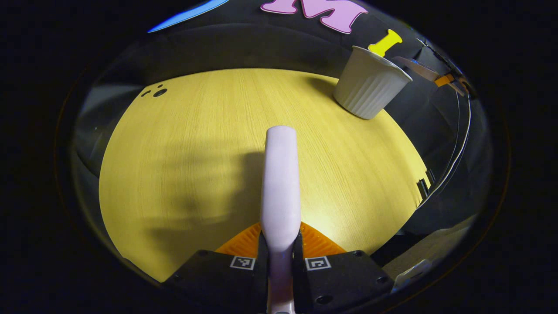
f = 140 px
[request] Let me know the depth of pixel (245, 145). Report lengths in cm.
[reply] 26.0 cm
[request] Estimate the camera's range to the worktop @ (174, 152). Report lengths in cm. Don't guess: give "null" if it isn't shown.
[reply] 21.6 cm
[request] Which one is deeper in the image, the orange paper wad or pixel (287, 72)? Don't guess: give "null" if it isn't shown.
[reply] null
[request] camera distance: pixel (188, 183) less than pixel (249, 230)? (yes/no)
[reply] No
[request] I'd like to know which is nearer the camera: pixel (249, 158) or the bin. Don't guess: give "null" if it isn't shown.
[reply] Pixel (249, 158)
